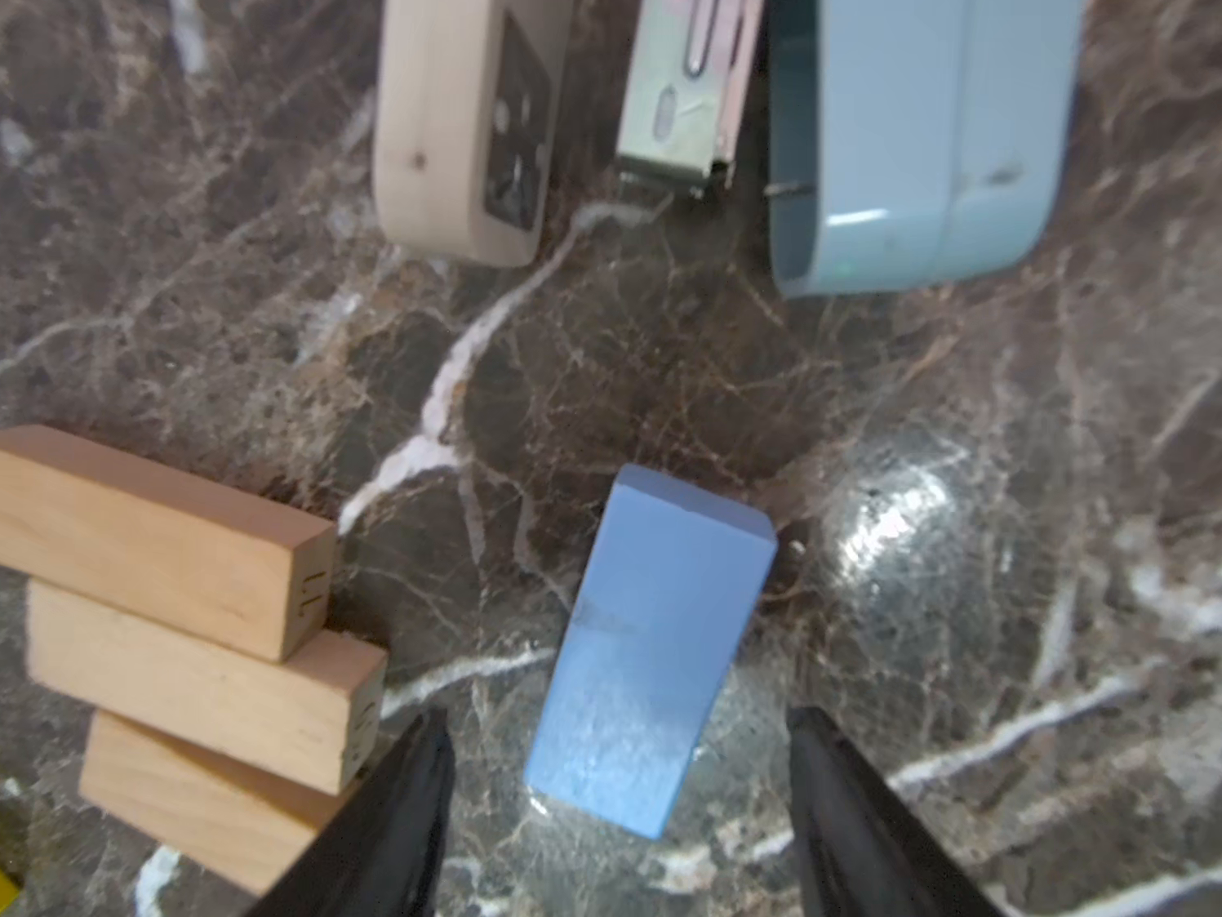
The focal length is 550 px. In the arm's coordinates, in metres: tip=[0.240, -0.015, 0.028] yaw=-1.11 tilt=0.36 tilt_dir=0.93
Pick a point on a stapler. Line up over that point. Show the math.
Stapler: pixel (926, 106)
Where the gripper would land: (625, 722)
Offset right in the image: about 0.035 m
Offset up in the image: about 0.088 m
Image right, in the arm's axes = (cos(yaw), sin(yaw)) = (cos(-1.11), sin(-1.11)) = (0.445, -0.896)
Image up, in the arm's axes = (-sin(yaw), cos(yaw)) = (0.896, 0.445)
Move = offset right * image right + offset up * image up = 0.035 * (0.445, -0.896) + 0.088 * (0.896, 0.445) = (0.094, 0.008) m
Target = tip + move = (0.240, -0.015) + (0.094, 0.008) = (0.334, -0.007) m
Length of the move = sqrt(0.094^2 + 0.008^2) = 0.094 m
Already lined up (within 0.02 m)? 0.094 >= 0.02, so no
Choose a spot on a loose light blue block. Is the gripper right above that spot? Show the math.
Loose light blue block: pixel (653, 649)
Where the gripper would land: (625, 722)
Offset right in the image: about 0.005 m
Offset up in the image: about 0.014 m
Image right, in the arm's axes = (cos(yaw), sin(yaw)) = (cos(-1.11), sin(-1.11)) = (0.445, -0.896)
Image up, in the arm's axes = (-sin(yaw), cos(yaw)) = (0.896, 0.445)
Move = offset right * image right + offset up * image up = 0.005 * (0.445, -0.896) + 0.014 * (0.896, 0.445) = (0.015, 0.002) m
Target = tip + move = (0.240, -0.015) + (0.015, 0.002) = (0.255, -0.013) m
Length of the move = sqrt(0.015^2 + 0.002^2) = 0.015 m
Lined up (within 0.02 m)? 0.015 < 0.02, so yes
